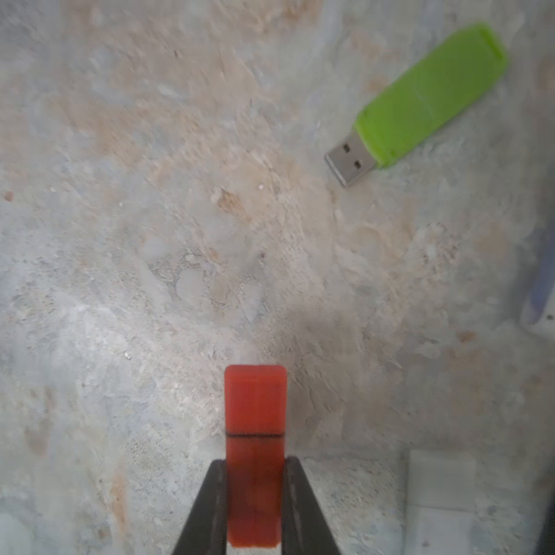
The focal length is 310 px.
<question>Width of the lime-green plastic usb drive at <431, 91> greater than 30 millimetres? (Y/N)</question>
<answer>N</answer>
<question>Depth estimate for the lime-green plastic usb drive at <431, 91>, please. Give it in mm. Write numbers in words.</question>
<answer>ninety-five millimetres</answer>
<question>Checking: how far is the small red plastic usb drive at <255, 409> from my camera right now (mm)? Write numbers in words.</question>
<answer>eighty-three millimetres</answer>
